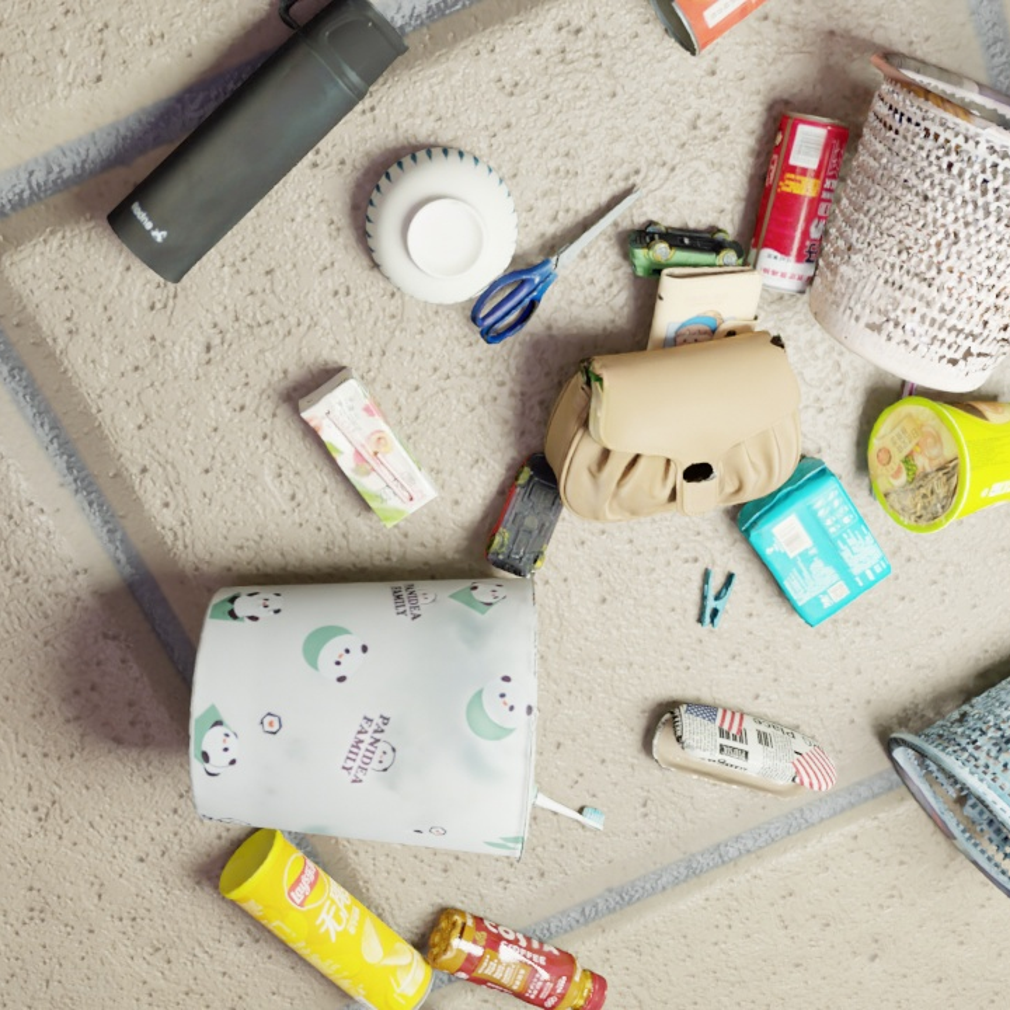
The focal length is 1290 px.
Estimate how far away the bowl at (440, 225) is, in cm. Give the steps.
Edge pixels: (440, 147), (440, 304)
Real span ≈ 11.8 cm
Span in pixels = 304 − 147 = 157 px
Distance = focal length × real span ÷ span in pixels = 1290 × 11.8 ÷ 157 = 97.0 cm
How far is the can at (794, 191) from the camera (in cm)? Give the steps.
Edge pixels: (817, 116), (775, 288)
Real span ≈ 13.8 cm
Span in pixels = √((817 − 775)² + (288 − 116)²) = 177 px
Distance = focal length × real span ÷ span in pixels = 1290 × 13.8 ÷ 177 = 100.6 cm
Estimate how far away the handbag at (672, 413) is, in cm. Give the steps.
Edge pixels: (544, 451), (799, 410)
Real span ≈ 20.4 cm
Span in pixels = √((799 − 544)² + (451 − 410)²) = 258 px
Distance = focal length × real span ÷ span in pixels = 1290 × 20.4 ÷ 258 = 102.0 cm
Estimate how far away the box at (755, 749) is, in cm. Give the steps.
Edge pixels: (656, 728), (836, 772)
Real span ≈ 16.7 cm
Span in pixels = √((836 − 656)² + (772 − 728)²) = 185 px
Distance = focal length × real span ÷ span in pixels = 1290 × 16.7 ÷ 185 = 116.4 cm
